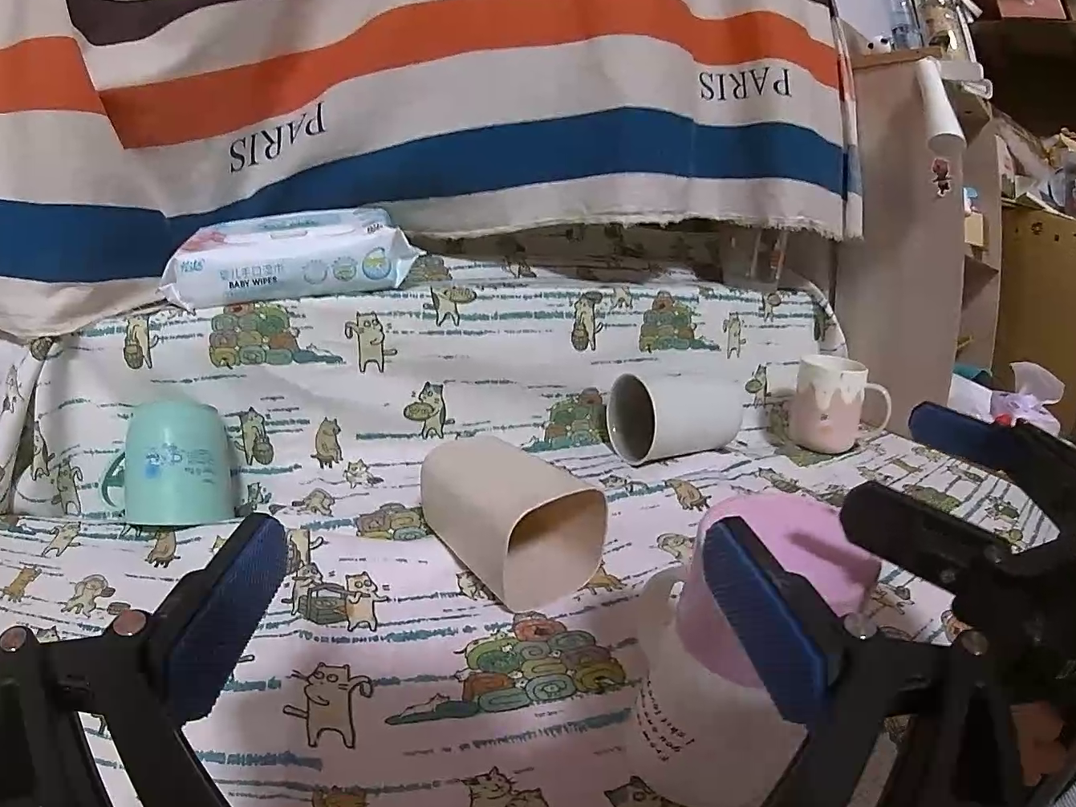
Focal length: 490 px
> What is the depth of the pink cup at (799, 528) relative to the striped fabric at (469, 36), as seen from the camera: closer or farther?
Closer.
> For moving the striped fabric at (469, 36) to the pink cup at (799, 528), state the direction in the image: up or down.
Down.
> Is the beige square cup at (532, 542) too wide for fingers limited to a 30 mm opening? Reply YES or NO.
YES.
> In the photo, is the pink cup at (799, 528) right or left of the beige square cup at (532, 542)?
Right.
